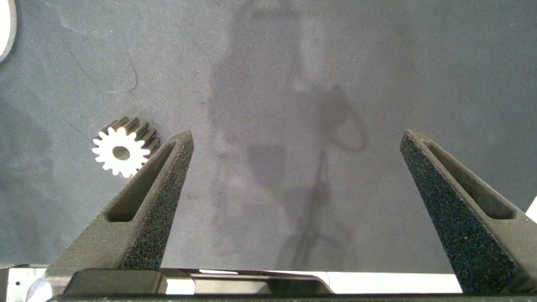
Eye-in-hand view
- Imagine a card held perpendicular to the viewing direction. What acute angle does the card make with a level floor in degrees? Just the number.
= 26
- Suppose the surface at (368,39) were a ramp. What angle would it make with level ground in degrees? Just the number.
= 0
